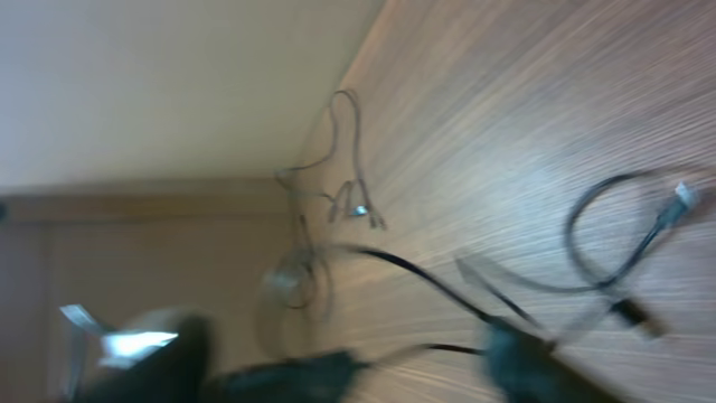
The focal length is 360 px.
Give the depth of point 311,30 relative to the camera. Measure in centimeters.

56.9 centimeters

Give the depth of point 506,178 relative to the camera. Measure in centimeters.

34.2 centimeters

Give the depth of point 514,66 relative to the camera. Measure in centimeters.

32.6 centimeters

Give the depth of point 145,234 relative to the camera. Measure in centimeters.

95.2 centimeters

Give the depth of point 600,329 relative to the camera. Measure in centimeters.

26.8 centimeters

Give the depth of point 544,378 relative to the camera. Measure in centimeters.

7.0 centimeters

